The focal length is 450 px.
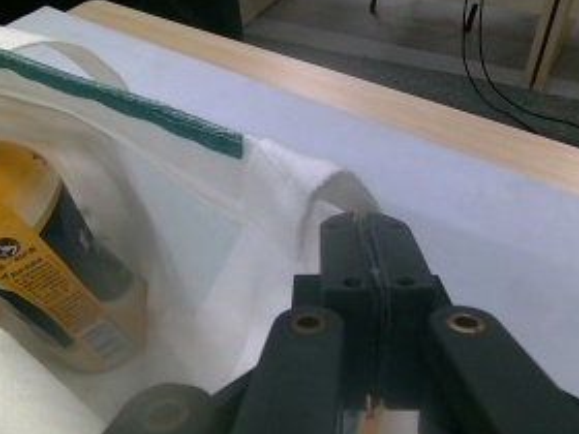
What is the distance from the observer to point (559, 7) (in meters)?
1.209

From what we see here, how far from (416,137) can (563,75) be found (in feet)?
4.550

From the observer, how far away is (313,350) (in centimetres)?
6.4

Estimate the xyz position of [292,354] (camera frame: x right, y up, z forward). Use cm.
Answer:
(0.1, -2.0, 6.4)

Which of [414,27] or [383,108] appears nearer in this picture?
[383,108]

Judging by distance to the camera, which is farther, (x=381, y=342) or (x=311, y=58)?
(x=311, y=58)

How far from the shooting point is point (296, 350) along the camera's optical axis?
0.064 metres

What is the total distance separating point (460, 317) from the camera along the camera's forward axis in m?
0.070

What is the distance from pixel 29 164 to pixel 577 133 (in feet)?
4.717

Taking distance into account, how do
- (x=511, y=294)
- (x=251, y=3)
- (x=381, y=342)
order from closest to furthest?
(x=381, y=342) → (x=511, y=294) → (x=251, y=3)

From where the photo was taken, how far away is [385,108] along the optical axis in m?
0.411

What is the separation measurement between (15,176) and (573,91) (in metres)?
1.593

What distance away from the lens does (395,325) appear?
78mm

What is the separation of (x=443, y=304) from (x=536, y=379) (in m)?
0.024

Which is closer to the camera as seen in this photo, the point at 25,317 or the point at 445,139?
the point at 25,317

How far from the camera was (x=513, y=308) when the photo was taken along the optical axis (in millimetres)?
251

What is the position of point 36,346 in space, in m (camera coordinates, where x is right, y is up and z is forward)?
(-0.132, -0.068, 0.243)

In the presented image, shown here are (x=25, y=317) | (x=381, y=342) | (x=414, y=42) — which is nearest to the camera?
(x=381, y=342)

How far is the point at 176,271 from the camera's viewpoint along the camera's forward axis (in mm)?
265

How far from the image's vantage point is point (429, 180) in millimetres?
324

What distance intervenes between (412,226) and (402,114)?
0.143 meters

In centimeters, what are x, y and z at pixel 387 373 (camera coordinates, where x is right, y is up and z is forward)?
(1.8, -2.8, 8.0)

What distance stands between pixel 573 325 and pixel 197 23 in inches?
57.13
